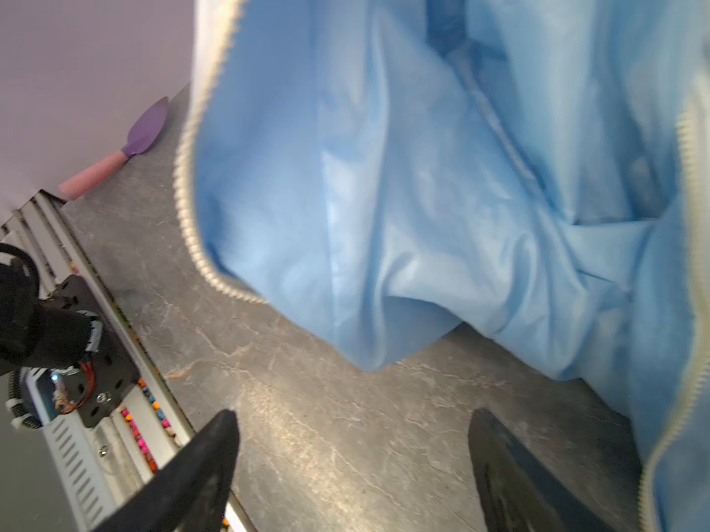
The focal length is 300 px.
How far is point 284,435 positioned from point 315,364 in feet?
0.22

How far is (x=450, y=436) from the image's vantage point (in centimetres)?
25.8

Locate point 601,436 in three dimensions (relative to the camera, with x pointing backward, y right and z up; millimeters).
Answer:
(-236, 190, -123)

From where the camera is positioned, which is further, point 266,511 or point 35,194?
point 35,194

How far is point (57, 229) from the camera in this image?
1.532 feet

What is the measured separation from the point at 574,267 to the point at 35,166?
2.443ft

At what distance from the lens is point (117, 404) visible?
33.8 centimetres

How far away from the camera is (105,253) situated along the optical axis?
0.43 m

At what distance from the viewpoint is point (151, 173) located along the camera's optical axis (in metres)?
0.47

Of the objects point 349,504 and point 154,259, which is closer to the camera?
point 349,504

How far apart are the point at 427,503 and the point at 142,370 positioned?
1.080 ft

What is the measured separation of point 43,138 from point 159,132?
18.3 centimetres

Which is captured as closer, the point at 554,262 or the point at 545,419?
the point at 554,262

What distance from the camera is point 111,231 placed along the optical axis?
1.443 ft

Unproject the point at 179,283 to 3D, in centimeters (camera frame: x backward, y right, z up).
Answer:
(-37.8, -22.3, -2.1)

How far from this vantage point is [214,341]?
1.111ft

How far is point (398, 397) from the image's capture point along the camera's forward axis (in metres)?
0.28
